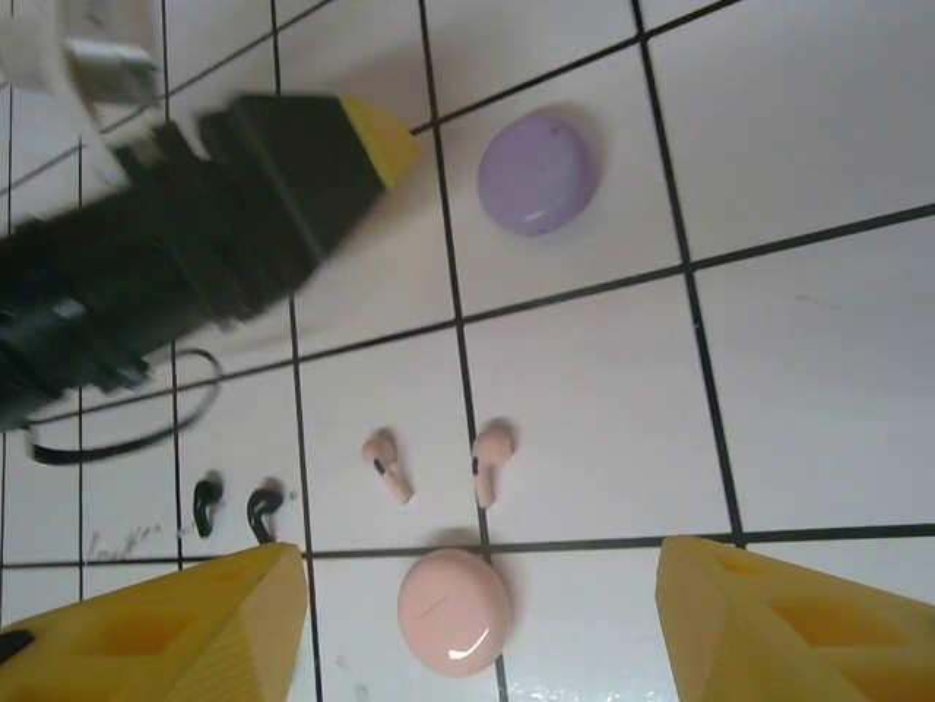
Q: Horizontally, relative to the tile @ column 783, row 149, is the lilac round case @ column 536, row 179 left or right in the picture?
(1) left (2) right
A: (1)
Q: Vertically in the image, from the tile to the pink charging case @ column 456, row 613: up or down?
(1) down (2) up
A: (1)
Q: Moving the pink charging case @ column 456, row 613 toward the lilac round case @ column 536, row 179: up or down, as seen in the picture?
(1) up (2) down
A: (1)
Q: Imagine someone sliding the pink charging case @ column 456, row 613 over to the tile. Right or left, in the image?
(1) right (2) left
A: (1)
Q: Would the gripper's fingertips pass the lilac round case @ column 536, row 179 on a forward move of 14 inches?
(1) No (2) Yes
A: (2)
